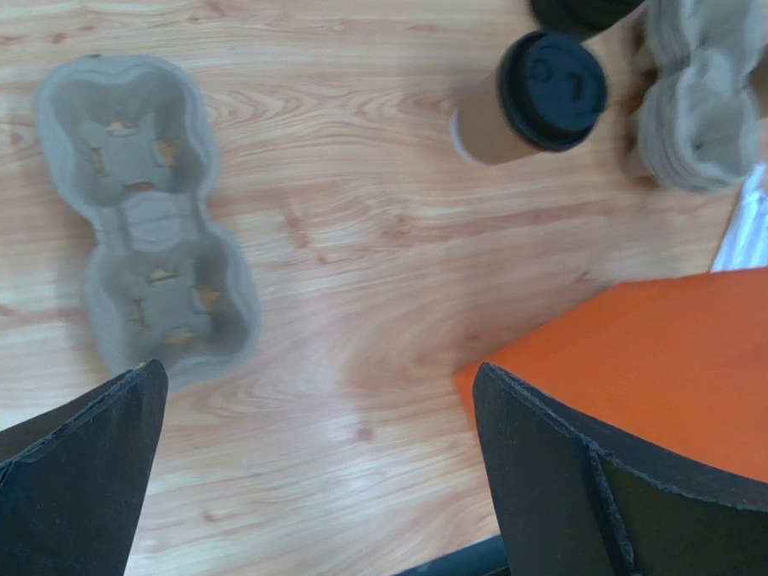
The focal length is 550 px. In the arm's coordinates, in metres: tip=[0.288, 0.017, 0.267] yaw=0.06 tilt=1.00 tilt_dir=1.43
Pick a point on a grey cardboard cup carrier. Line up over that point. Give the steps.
Grey cardboard cup carrier: at (128, 146)
Going straight down, the gripper lands at: (222, 366)
Gap right in the image ≈ -0.065 m
Gap up in the image ≈ 0.154 m
Image right, in the arm's axes = (cos(yaw), sin(yaw)) = (cos(0.06), sin(0.06)) = (0.998, 0.060)
Image up, in the arm's axes = (-sin(yaw), cos(yaw)) = (-0.060, 0.998)
Move = gap right × image right + gap up × image up = -0.065 × (0.998, 0.060) + 0.154 × (-0.060, 0.998) = (-0.074, 0.150) m
New position = tip + move = (0.288, 0.017) + (-0.074, 0.150) = (0.214, 0.167) m
Length of the move = √((-0.074)² + 0.150²) = 0.167 m
Lined up before moving (within 0.02 m)? 0.167 ≥ 0.02, so no
